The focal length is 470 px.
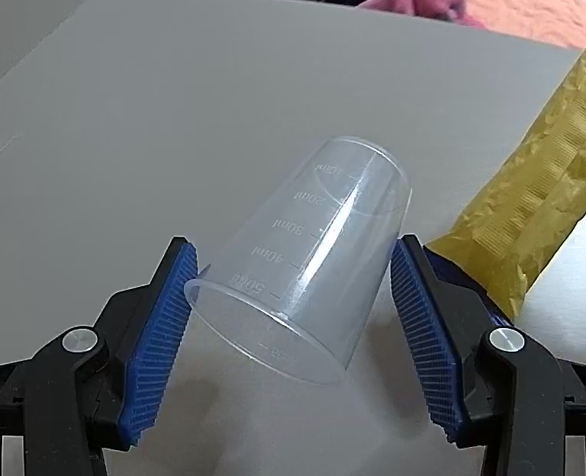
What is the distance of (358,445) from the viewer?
162 millimetres

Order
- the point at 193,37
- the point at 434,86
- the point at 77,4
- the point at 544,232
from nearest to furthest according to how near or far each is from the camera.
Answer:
1. the point at 544,232
2. the point at 434,86
3. the point at 193,37
4. the point at 77,4

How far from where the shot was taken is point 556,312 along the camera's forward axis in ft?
0.598

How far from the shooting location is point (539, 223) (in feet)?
0.456

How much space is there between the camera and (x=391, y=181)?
0.426 ft

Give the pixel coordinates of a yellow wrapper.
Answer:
(560, 169)

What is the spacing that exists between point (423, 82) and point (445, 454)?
21.3 cm

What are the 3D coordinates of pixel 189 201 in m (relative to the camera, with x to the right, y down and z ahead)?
(-0.051, -0.017, 0.229)

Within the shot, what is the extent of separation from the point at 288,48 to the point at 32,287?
218 millimetres

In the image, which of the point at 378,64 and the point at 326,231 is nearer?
the point at 326,231

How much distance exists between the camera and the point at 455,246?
5.74 inches

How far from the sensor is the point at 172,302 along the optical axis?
101 mm

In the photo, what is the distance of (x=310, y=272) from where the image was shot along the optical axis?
0.101 metres

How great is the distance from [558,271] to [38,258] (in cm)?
24.9

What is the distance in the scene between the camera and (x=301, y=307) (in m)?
0.096

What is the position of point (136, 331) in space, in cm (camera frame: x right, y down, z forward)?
(-2.9, 1.8, 8.4)

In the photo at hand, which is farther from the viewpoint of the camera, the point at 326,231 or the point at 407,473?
the point at 407,473

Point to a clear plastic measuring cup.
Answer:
(310, 260)

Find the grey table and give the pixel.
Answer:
(140, 115)

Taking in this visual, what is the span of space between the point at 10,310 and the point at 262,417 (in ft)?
0.419
